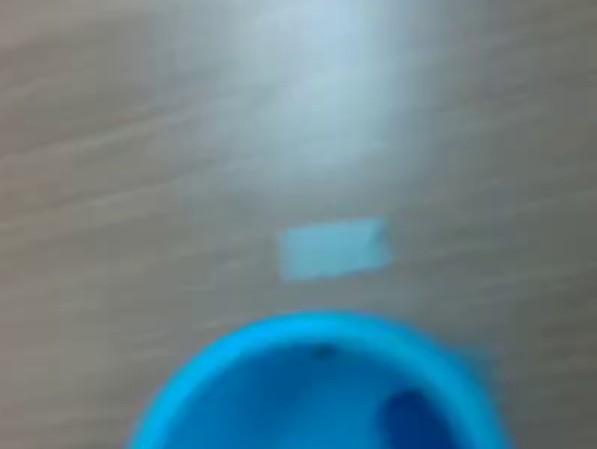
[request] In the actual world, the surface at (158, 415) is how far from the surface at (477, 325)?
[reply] Approx. 11.0 centimetres.
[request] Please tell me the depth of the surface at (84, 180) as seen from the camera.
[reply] Approx. 31.8 centimetres.
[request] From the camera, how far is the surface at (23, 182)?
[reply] Approx. 32.3 centimetres.
